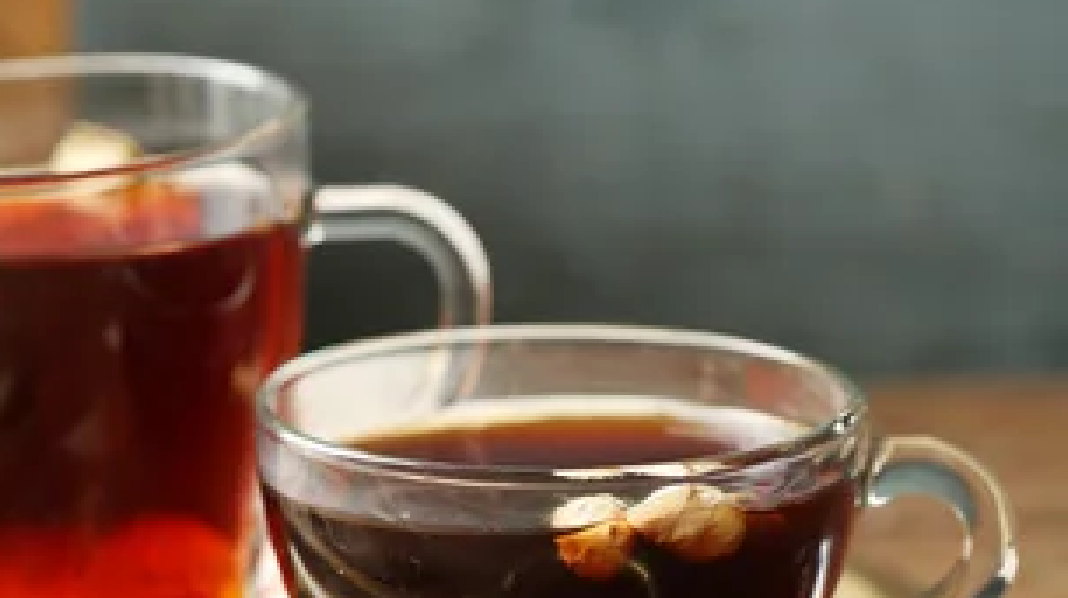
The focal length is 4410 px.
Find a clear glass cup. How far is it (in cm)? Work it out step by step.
Position in the image: (597, 536)
Edge pixels: (267, 508), (1010, 571)
Span in pixels = sqrt((1010 - 267)^2 + (571 - 508)^2) = 746 px
Physical span: about 11.5 cm
Depth = focal length * physical span / span in pixels = 4410 * 11.5 / 746 = 68.0 cm
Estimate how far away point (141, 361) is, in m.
0.756
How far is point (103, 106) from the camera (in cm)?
82.3
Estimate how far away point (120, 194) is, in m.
0.747
